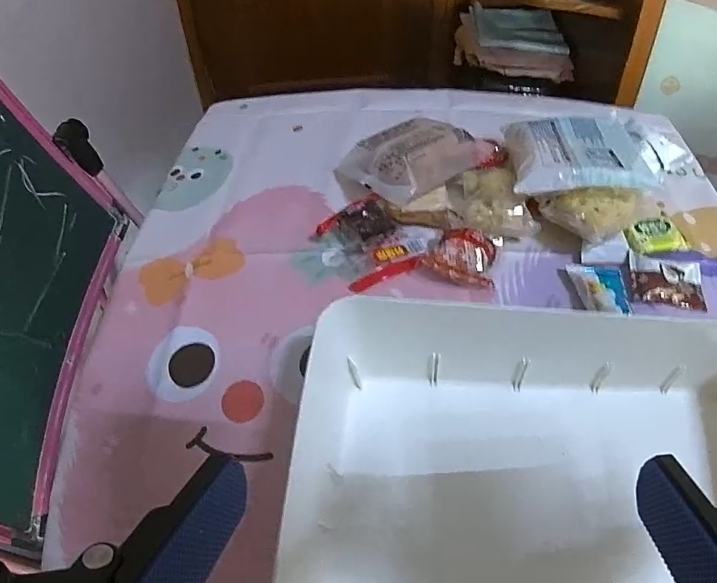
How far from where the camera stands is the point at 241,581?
25.1 centimetres

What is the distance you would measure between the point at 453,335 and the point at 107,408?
285 millimetres

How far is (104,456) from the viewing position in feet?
1.027

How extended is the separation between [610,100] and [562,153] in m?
0.713

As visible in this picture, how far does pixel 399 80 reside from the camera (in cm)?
155.4

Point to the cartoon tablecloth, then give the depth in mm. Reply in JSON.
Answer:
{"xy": [197, 268], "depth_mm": 419}

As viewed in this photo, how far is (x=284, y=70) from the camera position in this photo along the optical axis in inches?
60.70

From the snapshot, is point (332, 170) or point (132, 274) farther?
point (332, 170)

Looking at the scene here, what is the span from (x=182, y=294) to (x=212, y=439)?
145 millimetres

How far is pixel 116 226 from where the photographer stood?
0.665 m

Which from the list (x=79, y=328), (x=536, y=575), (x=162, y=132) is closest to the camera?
(x=536, y=575)

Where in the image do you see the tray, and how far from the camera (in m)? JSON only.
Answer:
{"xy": [515, 336], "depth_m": 0.272}

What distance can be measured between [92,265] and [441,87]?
52.60 inches

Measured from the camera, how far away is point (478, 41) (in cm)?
109.7

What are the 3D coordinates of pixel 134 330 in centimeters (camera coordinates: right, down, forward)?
(-20.3, 3.1, 38.4)

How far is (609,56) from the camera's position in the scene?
2.801ft

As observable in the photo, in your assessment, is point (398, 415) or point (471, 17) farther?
point (471, 17)

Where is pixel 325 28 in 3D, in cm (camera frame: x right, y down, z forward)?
(-14.2, -88.9, 140.4)

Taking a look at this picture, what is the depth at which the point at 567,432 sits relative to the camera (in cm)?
28.7
